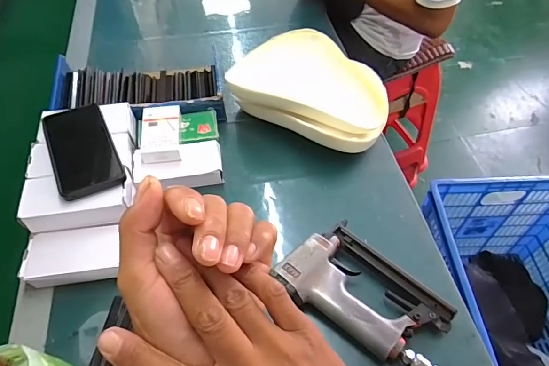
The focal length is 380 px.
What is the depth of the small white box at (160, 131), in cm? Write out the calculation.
Edges: (161, 106), (160, 163)
Actual span ~ 8.6 cm
Span in the image = sqrt((161 - 160)**2 + (163 - 106)**2) = 57 px
Distance = focal length * actual span / span in the image = 380 * 8.6 / 57 = 57.3 cm
